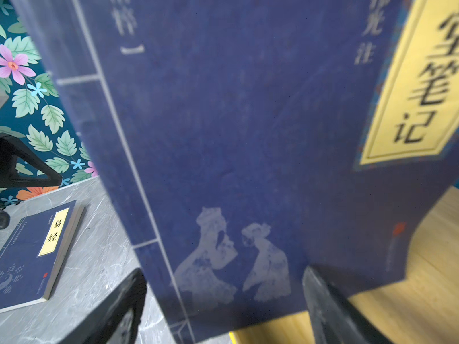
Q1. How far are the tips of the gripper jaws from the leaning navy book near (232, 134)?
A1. Roughly 7.1cm.

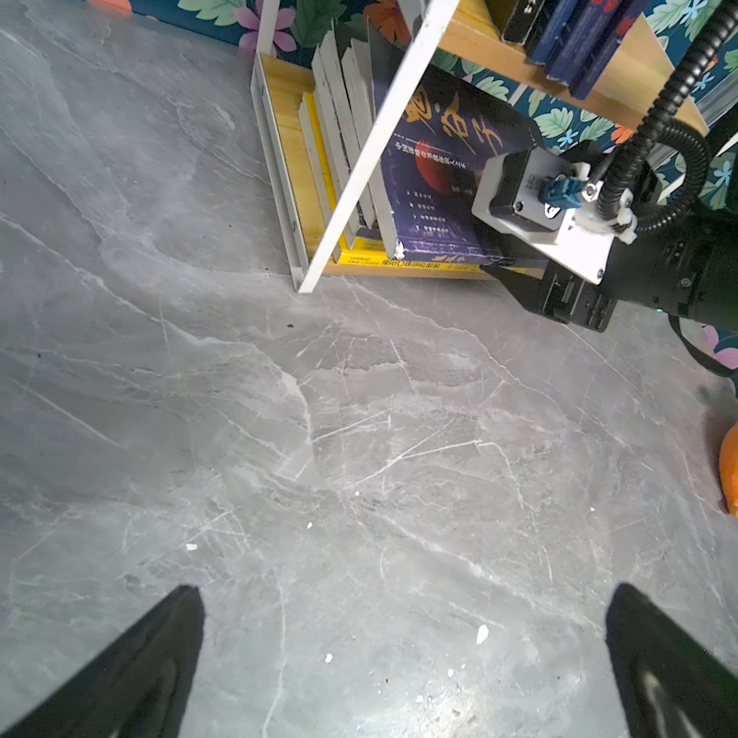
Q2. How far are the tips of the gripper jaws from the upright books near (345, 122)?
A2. Roughly 30.1cm.

